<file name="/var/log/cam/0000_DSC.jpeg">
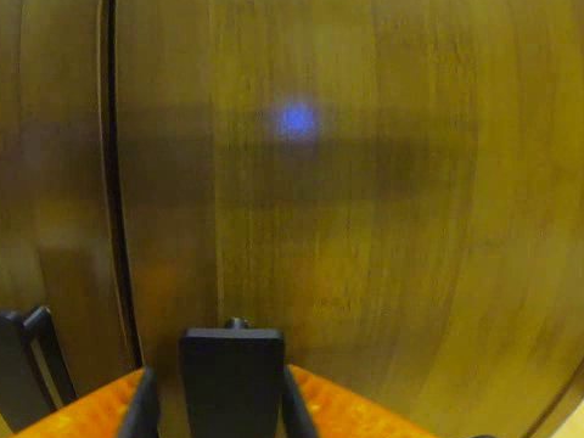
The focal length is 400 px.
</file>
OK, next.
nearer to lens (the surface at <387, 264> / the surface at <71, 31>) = the surface at <71, 31>
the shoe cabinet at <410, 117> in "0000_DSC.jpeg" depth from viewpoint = 12 cm
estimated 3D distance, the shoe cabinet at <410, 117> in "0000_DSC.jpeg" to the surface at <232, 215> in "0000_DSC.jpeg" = 7 cm
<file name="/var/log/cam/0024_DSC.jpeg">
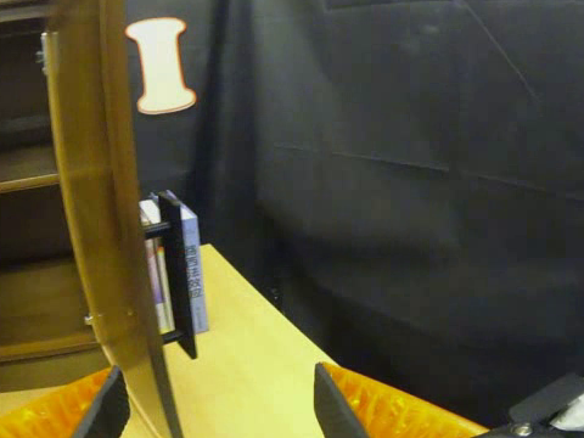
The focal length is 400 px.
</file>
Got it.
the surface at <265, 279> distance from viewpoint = 123 cm
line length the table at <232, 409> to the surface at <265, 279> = 74 cm
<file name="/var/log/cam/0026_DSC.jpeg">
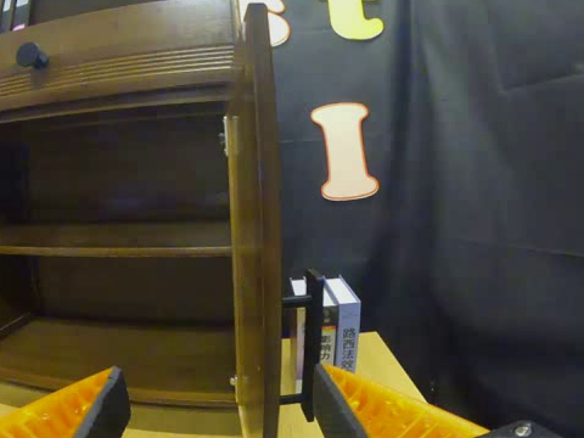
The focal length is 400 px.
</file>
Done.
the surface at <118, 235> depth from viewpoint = 56 cm
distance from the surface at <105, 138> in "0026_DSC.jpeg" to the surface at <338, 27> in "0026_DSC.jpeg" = 81 cm
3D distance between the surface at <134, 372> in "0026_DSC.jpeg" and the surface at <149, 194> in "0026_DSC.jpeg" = 42 cm
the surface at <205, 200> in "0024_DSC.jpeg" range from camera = 118 cm
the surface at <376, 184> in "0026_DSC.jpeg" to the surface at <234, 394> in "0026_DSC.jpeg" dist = 80 cm
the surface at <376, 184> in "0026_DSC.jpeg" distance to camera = 114 cm
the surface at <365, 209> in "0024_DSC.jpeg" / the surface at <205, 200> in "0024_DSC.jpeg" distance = 56 cm
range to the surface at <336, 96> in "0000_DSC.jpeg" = 12 cm
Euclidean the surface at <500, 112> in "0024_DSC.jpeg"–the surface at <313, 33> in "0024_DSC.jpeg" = 48 cm
